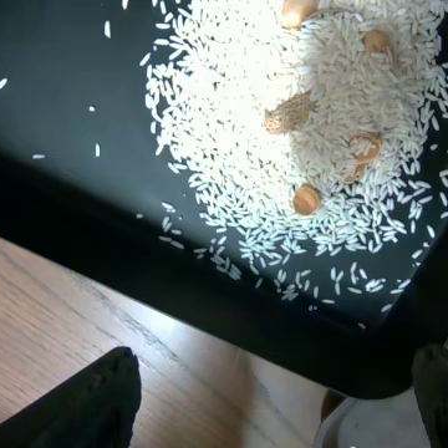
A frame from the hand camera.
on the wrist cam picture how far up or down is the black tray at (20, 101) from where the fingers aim 0.041 metres up.
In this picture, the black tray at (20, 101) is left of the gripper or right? Left, judging by the image.
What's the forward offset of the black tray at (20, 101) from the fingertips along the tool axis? Approx. 0.128 metres.
